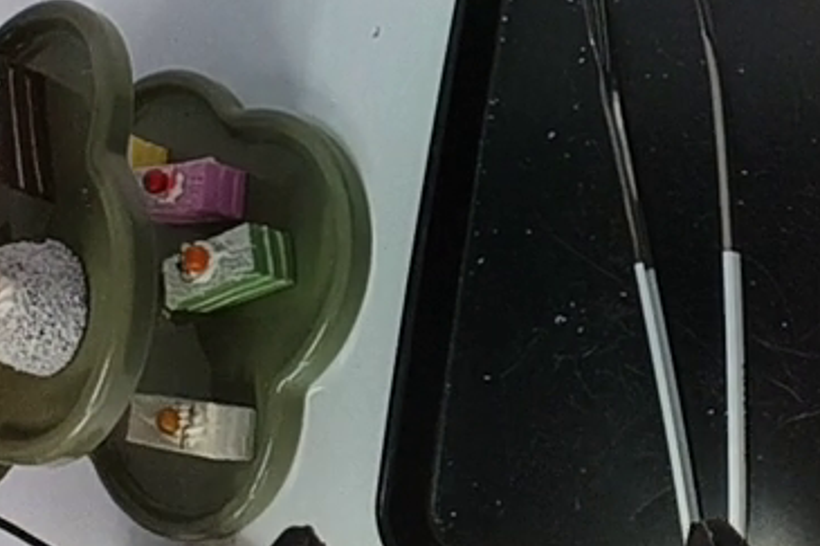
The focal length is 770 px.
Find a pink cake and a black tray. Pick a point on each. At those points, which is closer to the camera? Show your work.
Pink cake: at (201, 192), depth: about 38.4 cm
Black tray: at (524, 502), depth: about 31.8 cm
Compare the depths: 31.8 < 38.4
Answer: black tray
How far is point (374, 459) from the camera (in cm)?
35.2
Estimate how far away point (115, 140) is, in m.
0.282
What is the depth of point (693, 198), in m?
0.329
